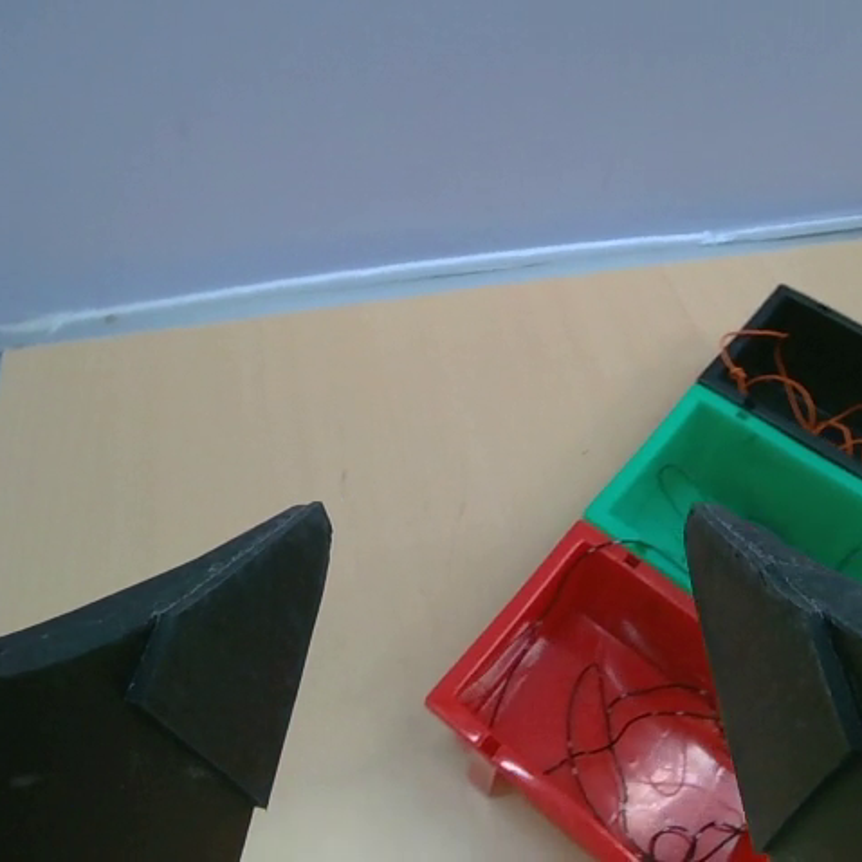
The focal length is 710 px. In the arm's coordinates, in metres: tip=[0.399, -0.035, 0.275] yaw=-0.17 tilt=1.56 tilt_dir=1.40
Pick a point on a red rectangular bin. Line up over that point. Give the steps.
Red rectangular bin: at (583, 700)
Where the gripper would land: (489, 753)
Gap right in the image ≈ 0.051 m
Gap up in the image ≈ 0.046 m
Image right, in the arm's axes = (cos(yaw), sin(yaw)) = (cos(-0.17), sin(-0.17)) = (0.986, -0.169)
Image up, in the arm's axes = (-sin(yaw), cos(yaw)) = (0.169, 0.986)
Move = gap right × image right + gap up × image up = 0.051 × (0.986, -0.169) + 0.046 × (0.169, 0.986) = (0.058, 0.037) m
New position = tip + move = (0.399, -0.035) + (0.058, 0.037) = (0.457, 0.002) m
Distance to move = √(0.058² + 0.037²) = 0.069 m
Lined up already (within 0.02 m)? 0.069 ≥ 0.02, so no
